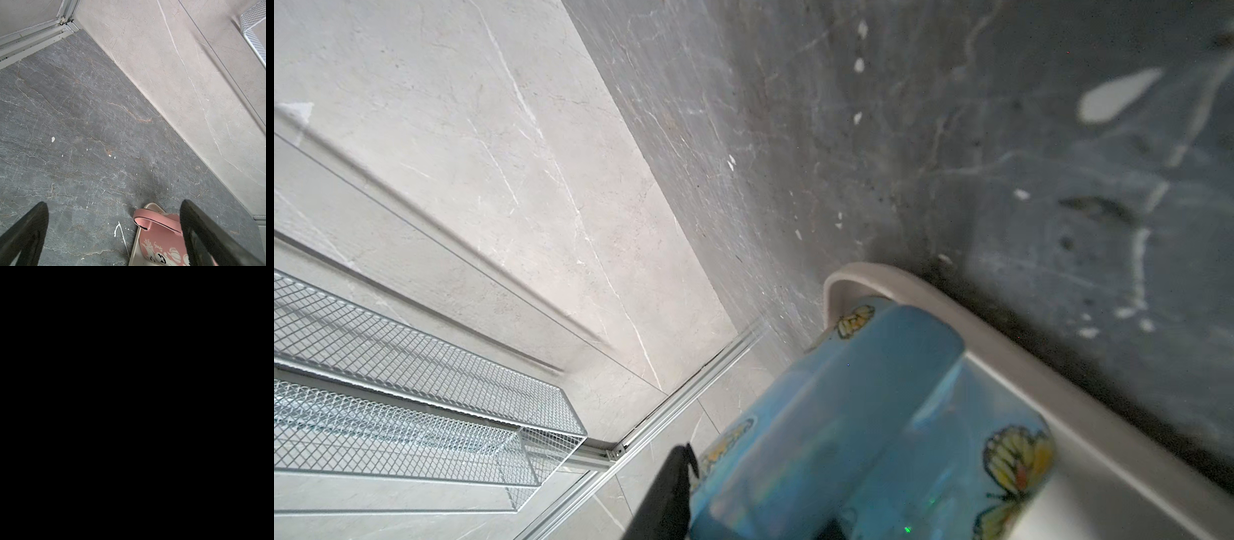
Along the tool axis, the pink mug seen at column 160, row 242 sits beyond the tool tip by 4 inches.
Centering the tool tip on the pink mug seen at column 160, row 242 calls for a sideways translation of 3 inches to the right.
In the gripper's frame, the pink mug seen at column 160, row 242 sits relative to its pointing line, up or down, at 8 inches down.
